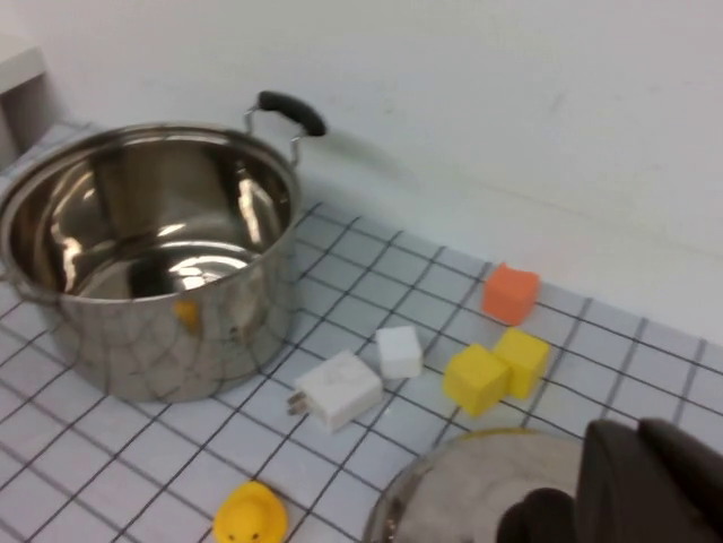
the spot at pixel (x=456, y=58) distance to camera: 54.0 centimeters
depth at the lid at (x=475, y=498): 43.0 centimeters
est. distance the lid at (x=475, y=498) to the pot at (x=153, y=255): 37.1 centimeters
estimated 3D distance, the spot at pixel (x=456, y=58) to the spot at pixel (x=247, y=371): 29.6 centimeters
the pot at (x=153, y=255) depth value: 63.7 centimeters
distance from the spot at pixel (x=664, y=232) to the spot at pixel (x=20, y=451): 51.4 centimeters
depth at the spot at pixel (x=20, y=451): 50.6 centimeters
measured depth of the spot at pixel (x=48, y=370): 56.4 centimeters
